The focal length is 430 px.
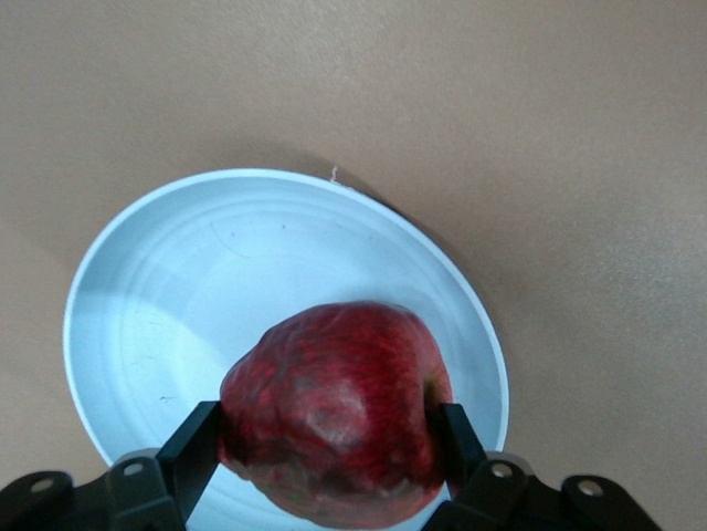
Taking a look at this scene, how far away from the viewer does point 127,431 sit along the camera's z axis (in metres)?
0.216

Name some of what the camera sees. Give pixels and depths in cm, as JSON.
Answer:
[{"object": "apple", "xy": [337, 415], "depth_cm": 11.3}, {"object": "blue plate", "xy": [200, 278], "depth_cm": 19.5}]

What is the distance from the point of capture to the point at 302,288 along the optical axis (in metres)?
0.190

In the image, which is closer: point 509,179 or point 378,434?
point 378,434

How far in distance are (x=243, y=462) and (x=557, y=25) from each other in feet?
0.590

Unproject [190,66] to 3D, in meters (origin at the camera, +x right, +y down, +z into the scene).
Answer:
(-0.068, -0.083, 0.173)

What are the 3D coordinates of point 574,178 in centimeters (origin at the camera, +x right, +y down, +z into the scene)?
(8.4, -3.5, 16.4)

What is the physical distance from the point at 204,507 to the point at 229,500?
0.042ft

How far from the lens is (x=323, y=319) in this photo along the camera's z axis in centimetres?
13.1

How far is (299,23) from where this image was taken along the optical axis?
16.2cm

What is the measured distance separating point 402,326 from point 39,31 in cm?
19.3

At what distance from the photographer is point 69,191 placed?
0.650ft

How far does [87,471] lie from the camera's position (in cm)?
25.3

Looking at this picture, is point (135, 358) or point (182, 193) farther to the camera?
point (135, 358)

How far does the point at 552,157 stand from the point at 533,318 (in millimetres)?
67

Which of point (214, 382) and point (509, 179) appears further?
point (214, 382)

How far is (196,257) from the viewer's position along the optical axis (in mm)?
190

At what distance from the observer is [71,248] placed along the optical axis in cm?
20.7
